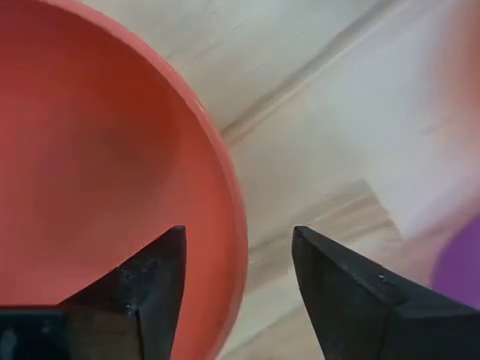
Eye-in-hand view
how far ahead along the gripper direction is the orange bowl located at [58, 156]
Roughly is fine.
6 centimetres
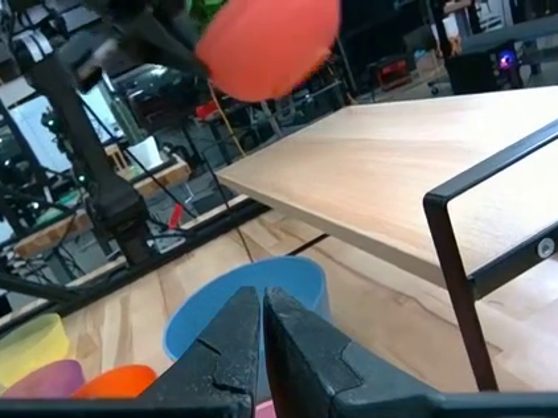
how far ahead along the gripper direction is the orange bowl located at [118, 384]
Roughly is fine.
24 centimetres
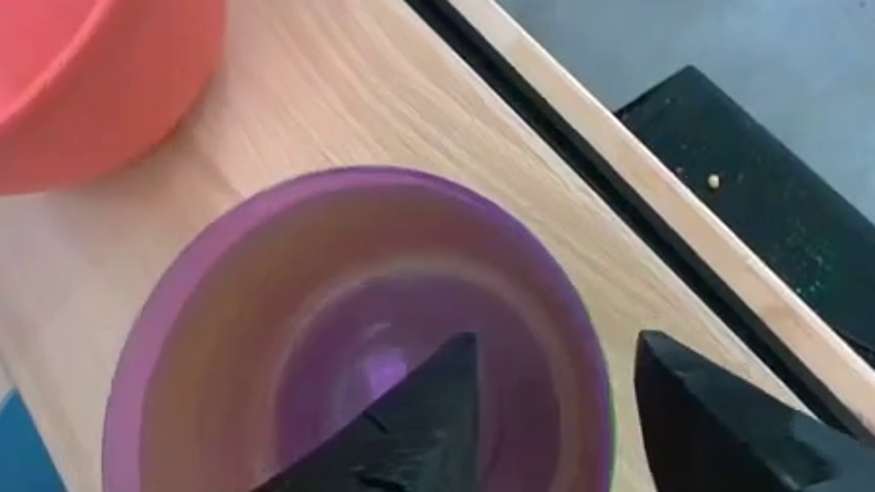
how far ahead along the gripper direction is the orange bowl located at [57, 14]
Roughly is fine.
18 centimetres
